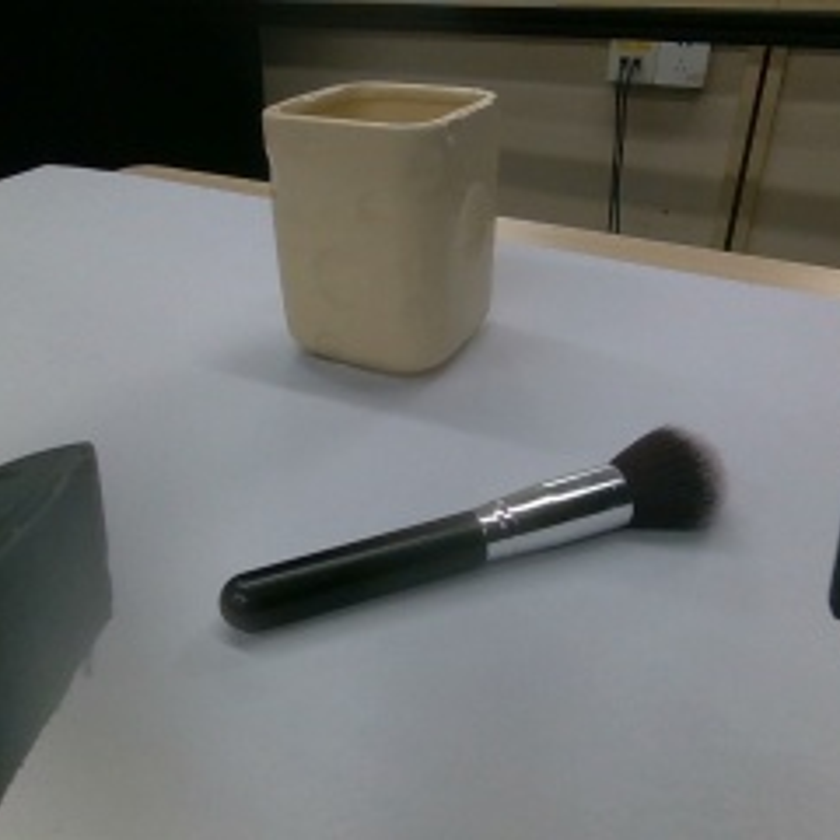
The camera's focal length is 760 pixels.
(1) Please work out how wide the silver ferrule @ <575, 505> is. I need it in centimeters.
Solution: It measures about 2.0 centimeters.
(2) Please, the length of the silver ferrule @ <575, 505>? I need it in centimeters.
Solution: Approximately 4.9 centimeters.
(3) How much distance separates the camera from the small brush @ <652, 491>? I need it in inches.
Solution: I'd say 9.5 inches.
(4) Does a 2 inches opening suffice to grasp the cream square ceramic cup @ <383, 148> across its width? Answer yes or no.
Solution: No
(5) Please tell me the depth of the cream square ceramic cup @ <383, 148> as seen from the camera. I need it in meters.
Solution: 0.279 meters.
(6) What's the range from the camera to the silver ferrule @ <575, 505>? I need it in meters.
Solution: It's about 0.239 meters away.
